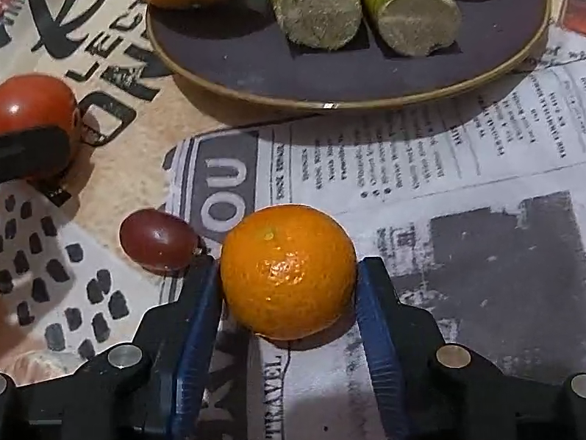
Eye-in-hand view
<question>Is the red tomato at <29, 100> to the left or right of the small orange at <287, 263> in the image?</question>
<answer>left</answer>
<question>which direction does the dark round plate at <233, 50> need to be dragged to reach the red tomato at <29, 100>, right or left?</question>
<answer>left</answer>
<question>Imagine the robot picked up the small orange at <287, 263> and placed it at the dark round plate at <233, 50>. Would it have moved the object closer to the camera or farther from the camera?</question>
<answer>farther</answer>
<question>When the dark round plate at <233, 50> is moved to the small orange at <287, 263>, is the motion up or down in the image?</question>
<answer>down</answer>
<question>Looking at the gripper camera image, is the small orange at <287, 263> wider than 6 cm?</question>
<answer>nope</answer>
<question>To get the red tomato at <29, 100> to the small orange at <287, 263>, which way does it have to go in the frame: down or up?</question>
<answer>down</answer>
